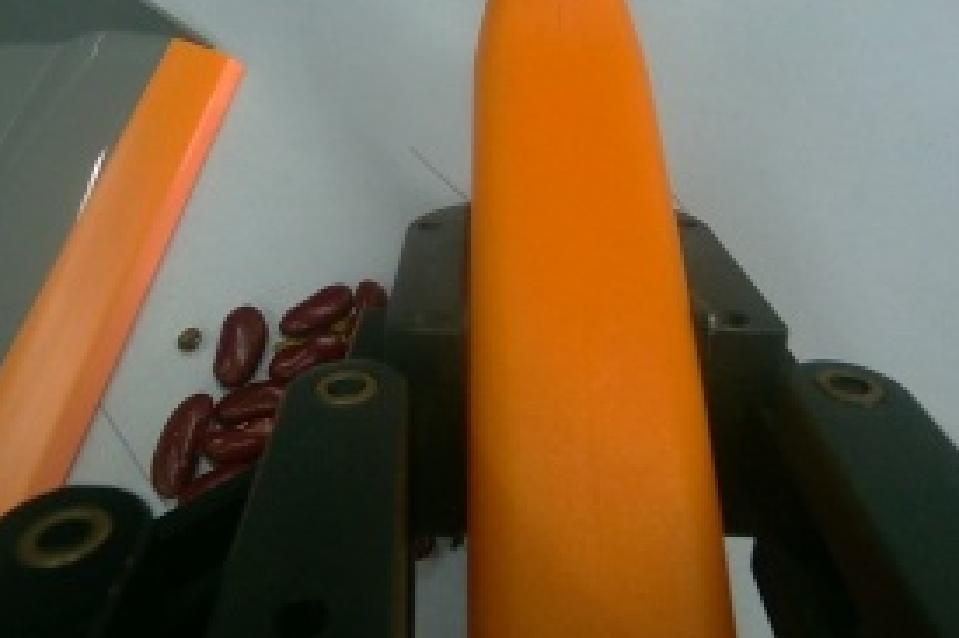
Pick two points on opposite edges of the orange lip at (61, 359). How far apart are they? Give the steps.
Real span ≈ 2.1 cm
Endpoints: (14, 335), (107, 383)
Apparent span = sqrt((107 - 14)^2 + (383 - 335)^2) = 105 px
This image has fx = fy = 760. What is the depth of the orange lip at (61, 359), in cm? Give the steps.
Depth = focal length * real span / apparent span = 760 * 2.1 / 105 = 15.2 cm
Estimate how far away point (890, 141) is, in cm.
17.1
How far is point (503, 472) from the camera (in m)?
0.070
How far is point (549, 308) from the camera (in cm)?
7.8
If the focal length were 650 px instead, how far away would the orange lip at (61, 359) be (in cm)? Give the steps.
Depth = focal length * real span / apparent span = 650 * 2.1 / 105 = 13.0 cm
